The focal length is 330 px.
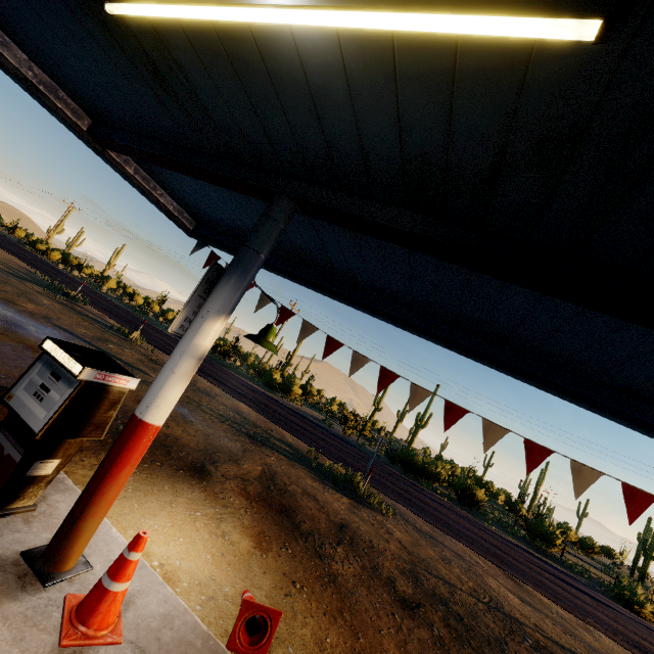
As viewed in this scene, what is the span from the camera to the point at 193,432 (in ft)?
26.2

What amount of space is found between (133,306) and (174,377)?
36554mm

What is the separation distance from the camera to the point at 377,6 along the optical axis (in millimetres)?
1462

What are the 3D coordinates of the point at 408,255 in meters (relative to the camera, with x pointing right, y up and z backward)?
(0.89, 0.78, -3.60)

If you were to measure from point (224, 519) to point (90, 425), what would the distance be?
9.31 ft

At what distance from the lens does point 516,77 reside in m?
1.54

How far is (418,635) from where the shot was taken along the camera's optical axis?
4.90 metres

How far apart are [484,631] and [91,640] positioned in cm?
660

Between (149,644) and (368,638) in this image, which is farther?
(368,638)

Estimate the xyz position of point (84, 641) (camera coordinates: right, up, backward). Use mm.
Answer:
(-1729, -2239, -2330)

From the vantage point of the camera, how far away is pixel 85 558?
2.97m

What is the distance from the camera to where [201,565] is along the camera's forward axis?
3.97 meters

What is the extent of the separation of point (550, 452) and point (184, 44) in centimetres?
541

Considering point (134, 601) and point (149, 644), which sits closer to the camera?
point (149, 644)

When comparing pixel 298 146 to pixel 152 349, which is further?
pixel 152 349

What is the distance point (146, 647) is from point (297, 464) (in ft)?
24.8

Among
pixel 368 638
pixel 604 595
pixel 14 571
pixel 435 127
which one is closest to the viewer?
pixel 435 127

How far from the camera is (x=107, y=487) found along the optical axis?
111 inches

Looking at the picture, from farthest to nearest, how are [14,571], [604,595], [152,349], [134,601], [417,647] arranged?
1. [604,595]
2. [152,349]
3. [417,647]
4. [134,601]
5. [14,571]

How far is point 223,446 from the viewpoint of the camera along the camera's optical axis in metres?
8.12

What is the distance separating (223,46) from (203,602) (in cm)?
506

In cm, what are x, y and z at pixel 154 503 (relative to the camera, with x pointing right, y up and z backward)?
(-244, -250, -464)

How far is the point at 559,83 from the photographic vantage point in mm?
1478
